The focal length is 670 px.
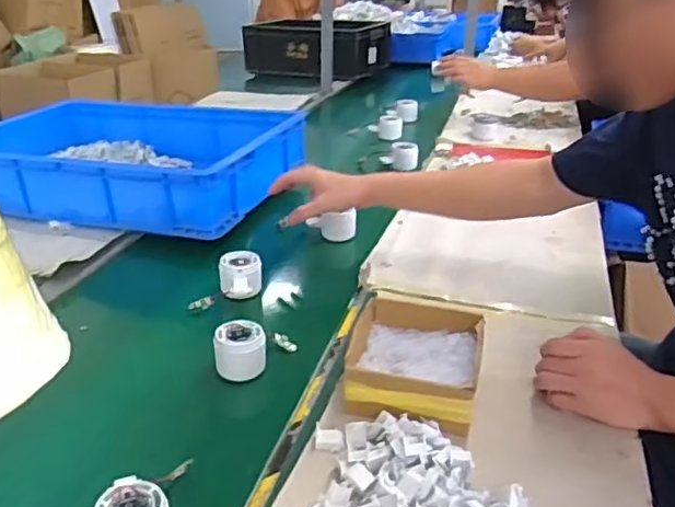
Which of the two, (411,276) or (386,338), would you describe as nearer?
(386,338)

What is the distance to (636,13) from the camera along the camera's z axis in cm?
59.5

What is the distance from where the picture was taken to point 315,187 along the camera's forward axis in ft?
3.437

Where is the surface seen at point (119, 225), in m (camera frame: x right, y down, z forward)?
(-0.368, -0.048, 1.120)

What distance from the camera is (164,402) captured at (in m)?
0.743

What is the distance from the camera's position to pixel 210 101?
2.169 meters

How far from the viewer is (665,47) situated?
633 mm

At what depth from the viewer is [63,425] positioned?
688mm

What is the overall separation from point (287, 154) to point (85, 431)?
0.768 metres

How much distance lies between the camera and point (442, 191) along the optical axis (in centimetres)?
100.4

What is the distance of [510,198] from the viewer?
3.173 ft

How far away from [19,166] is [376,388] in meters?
0.793

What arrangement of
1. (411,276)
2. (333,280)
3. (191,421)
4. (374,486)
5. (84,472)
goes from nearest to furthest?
(374,486), (84,472), (191,421), (411,276), (333,280)

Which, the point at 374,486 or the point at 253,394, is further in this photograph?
the point at 253,394

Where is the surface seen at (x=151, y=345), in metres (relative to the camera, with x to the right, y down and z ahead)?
(-0.232, 0.115, 0.827)

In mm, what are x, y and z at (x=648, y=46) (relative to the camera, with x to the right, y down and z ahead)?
(294, -196, 634)

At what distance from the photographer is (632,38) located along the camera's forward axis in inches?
24.67

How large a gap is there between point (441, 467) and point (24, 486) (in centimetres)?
39.0

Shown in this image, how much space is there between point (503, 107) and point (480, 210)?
114.8 cm

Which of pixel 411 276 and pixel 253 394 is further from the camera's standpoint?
pixel 411 276

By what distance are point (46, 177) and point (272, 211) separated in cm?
39.2

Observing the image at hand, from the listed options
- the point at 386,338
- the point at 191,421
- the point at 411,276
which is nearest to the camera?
the point at 191,421

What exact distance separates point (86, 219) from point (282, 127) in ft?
1.362
